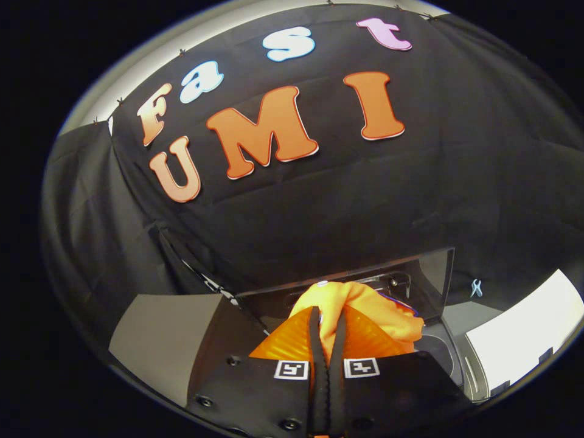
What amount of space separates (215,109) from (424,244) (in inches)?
45.54

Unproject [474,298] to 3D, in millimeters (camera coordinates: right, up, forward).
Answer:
(1130, -586, 756)

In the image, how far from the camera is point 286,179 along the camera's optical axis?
771mm

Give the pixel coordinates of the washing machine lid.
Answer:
(425,277)

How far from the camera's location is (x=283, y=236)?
89.6 cm

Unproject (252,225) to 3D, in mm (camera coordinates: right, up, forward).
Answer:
(-183, -32, 901)

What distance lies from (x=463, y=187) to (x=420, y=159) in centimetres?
24.4

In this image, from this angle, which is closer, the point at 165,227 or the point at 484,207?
the point at 484,207

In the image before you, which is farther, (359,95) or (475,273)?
(475,273)

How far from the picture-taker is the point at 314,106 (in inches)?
24.21

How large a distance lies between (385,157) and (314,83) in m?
0.428

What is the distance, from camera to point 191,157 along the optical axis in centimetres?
78.6

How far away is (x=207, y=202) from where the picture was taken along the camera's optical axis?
88.9cm

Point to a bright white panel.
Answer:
[522, 328]

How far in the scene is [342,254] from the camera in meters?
0.881

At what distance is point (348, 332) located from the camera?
0.305 feet

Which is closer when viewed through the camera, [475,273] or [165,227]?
[475,273]

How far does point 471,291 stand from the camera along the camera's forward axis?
0.761 metres

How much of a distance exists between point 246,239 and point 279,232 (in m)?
0.183
